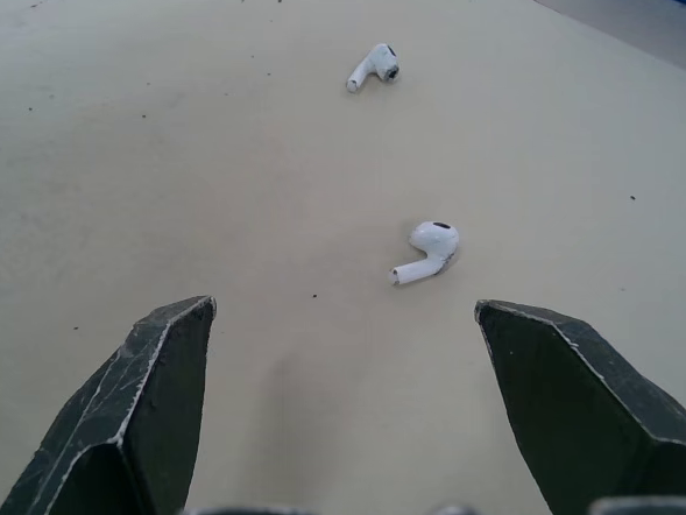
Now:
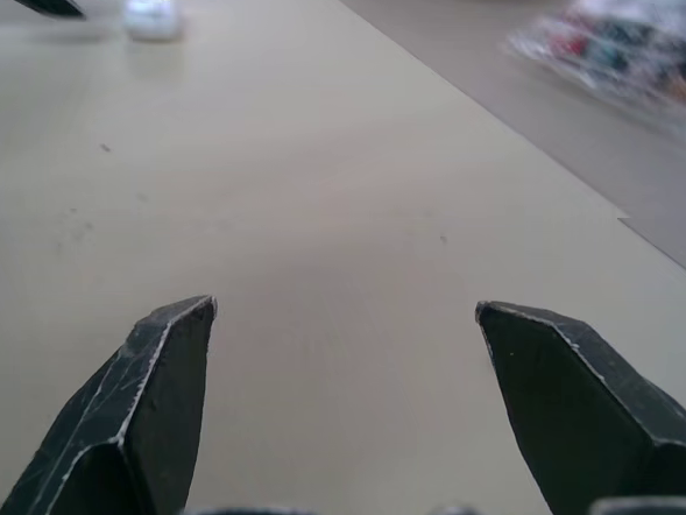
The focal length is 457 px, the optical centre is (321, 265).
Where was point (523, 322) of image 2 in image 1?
on the gripper
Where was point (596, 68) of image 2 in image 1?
out of view
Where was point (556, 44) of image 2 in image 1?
out of view
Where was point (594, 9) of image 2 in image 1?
out of view
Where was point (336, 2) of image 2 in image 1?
out of view
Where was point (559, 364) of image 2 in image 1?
on the gripper
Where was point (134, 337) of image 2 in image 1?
on the gripper
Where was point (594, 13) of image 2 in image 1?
out of view
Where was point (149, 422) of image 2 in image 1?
on the gripper
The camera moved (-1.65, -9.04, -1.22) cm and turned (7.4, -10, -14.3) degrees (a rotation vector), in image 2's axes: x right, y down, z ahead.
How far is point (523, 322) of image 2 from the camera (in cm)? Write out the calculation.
Match in image 1: it moves with the camera, so can't triangulate
Depth: about 8.3 cm
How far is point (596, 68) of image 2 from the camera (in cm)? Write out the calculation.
Match in image 1: out of view, so can't triangulate
Depth: about 37.4 cm
